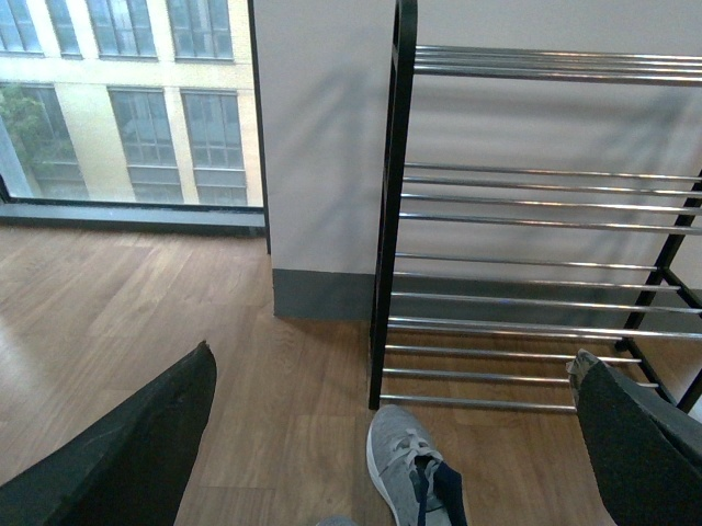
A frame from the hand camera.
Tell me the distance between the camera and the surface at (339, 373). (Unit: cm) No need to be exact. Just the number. 78
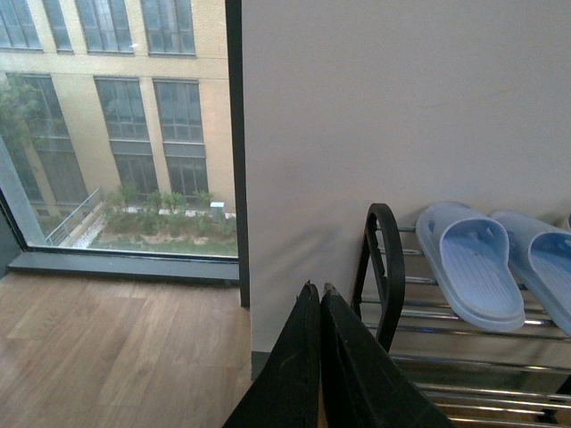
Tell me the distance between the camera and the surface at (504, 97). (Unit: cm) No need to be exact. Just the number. 47
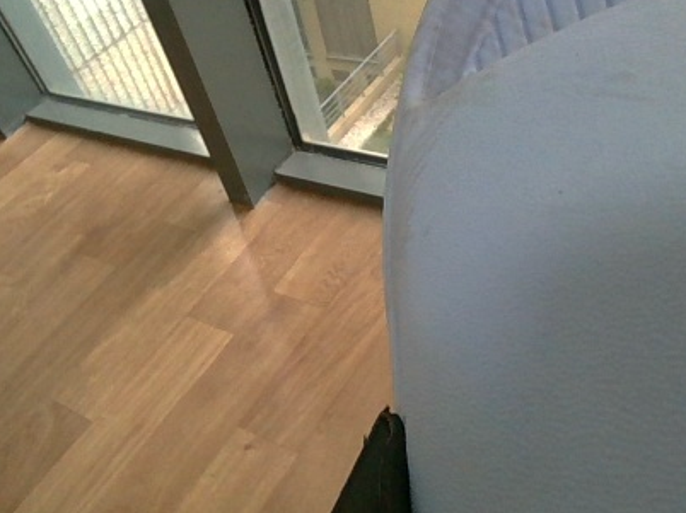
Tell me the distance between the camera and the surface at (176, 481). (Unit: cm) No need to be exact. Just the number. 85
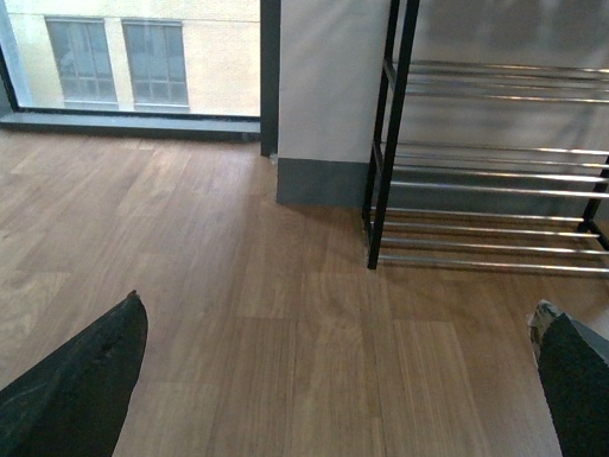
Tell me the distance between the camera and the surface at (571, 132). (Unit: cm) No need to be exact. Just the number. 101
